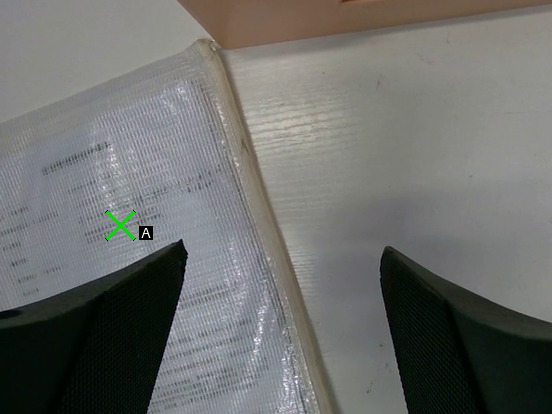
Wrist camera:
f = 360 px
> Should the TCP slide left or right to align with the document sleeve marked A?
left
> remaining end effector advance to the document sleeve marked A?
approx. 3.0 inches
